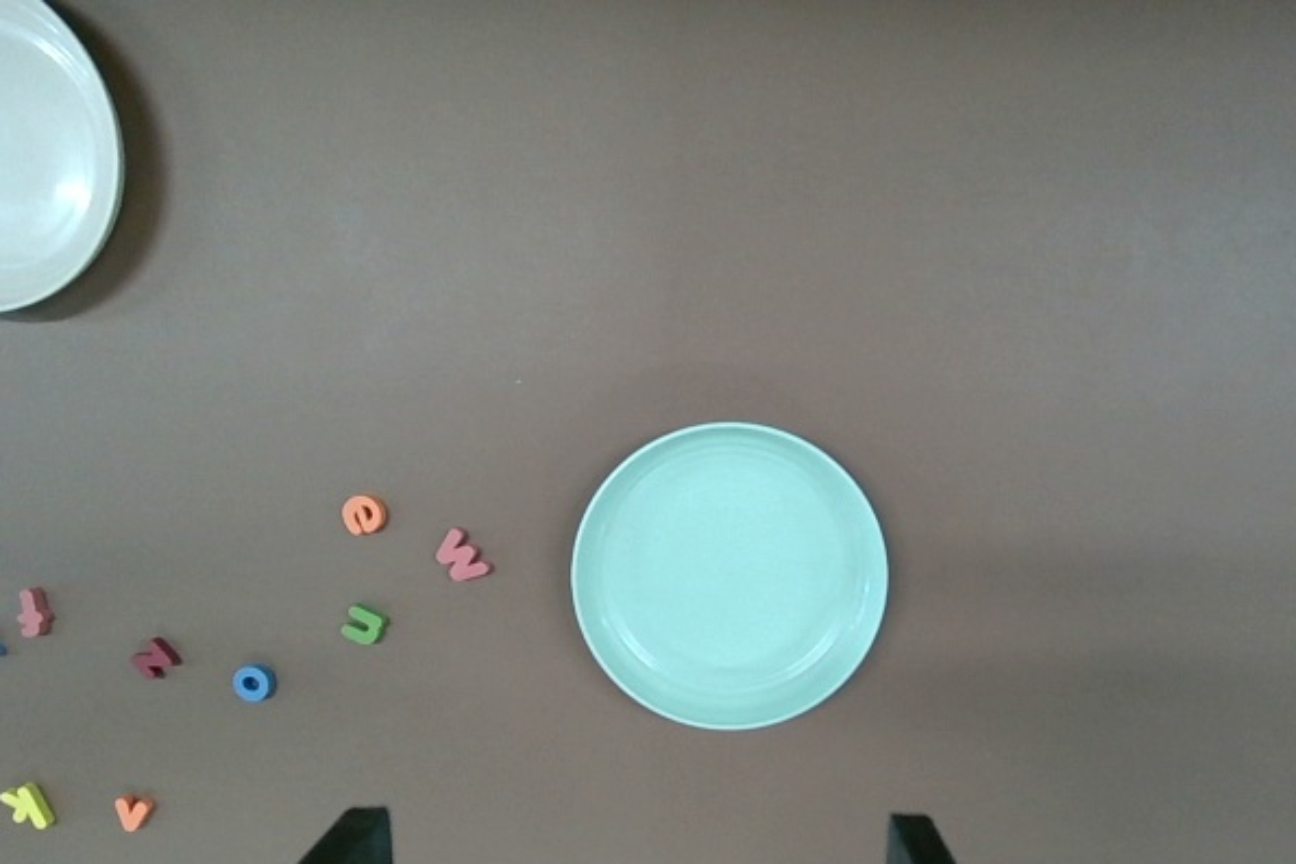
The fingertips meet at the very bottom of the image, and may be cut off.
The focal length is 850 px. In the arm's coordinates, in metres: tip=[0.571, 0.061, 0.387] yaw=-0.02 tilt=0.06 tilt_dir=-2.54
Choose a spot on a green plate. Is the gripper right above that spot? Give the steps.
Green plate: pixel (730, 575)
Spot straight below the gripper: (707, 529)
Gap right in the image ≈ 0.015 m
Gap up in the image ≈ -0.030 m
Image right, in the arm's axes = (cos(yaw), sin(yaw)) = (cos(-0.02), sin(-0.02)) = (1.000, -0.020)
Image up, in the arm's axes = (-sin(yaw), cos(yaw)) = (0.020, 1.000)
Move = gap right * image right + gap up * image up = 0.015 * (1.000, -0.020) + (-0.030) * (0.020, 1.000) = (0.014, -0.030) m
Target = tip + move = (0.571, 0.061) + (0.014, -0.030) = (0.585, 0.031) m
Length of the move = sqrt(0.014^2 + (-0.030)^2) = 0.033 m
Lined up (within 0.02 m)? 0.033 >= 0.02, so no
